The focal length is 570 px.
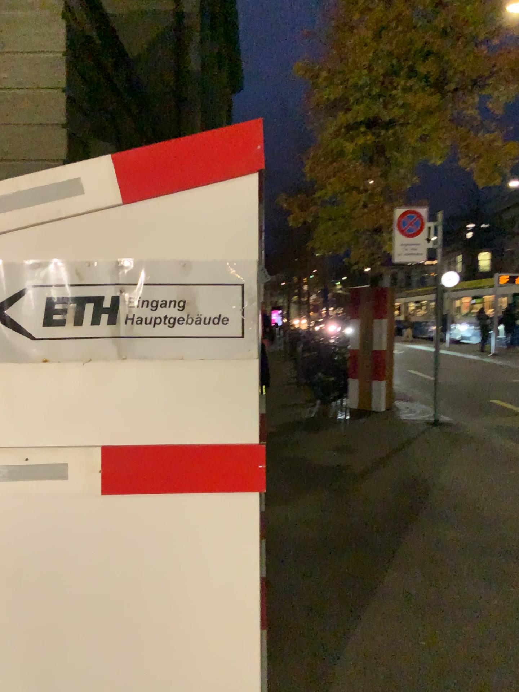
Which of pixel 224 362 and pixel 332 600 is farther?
pixel 332 600

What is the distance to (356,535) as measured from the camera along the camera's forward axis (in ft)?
12.9

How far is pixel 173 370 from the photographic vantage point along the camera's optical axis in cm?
175

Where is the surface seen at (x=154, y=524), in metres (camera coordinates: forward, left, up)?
(1.75, 0.32, -0.57)

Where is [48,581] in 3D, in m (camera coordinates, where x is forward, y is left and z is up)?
(1.76, 0.64, -0.75)

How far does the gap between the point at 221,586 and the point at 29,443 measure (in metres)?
0.73

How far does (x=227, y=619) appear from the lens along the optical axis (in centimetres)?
176

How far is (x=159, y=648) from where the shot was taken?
5.81 ft

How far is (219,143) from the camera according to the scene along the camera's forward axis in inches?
66.8

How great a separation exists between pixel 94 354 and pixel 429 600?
7.69ft

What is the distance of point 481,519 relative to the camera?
4266 millimetres

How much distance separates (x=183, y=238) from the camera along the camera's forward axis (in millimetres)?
1729

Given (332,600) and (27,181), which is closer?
(27,181)

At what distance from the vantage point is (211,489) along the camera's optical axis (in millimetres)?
1730

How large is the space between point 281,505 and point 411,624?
1.89 m

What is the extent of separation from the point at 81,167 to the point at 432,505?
12.7 ft

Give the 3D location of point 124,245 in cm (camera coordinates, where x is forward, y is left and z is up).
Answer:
(173, 41, 28)

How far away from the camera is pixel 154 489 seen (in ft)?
5.68

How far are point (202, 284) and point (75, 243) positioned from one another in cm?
41

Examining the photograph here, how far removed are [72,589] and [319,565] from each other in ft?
6.64
